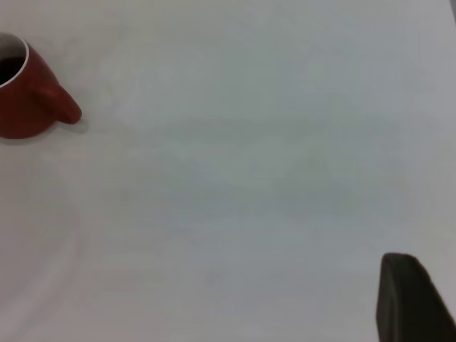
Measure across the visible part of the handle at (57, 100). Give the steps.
Actual span: about 2.6 cm
Edges: (49, 109), (66, 92)
Span in the image = sqrt((66 - 49)^2 + (109 - 92)^2) = 24 px
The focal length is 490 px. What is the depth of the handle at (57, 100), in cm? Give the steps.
Distance = focal length * actual span / span in the image = 490 * 2.6 / 24 = 53.1 cm
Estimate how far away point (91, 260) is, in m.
0.483
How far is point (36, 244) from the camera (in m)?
0.492
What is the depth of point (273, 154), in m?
0.542
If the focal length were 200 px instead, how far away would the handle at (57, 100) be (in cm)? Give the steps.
Distance = focal length * actual span / span in the image = 200 * 2.6 / 24 = 21.7 cm
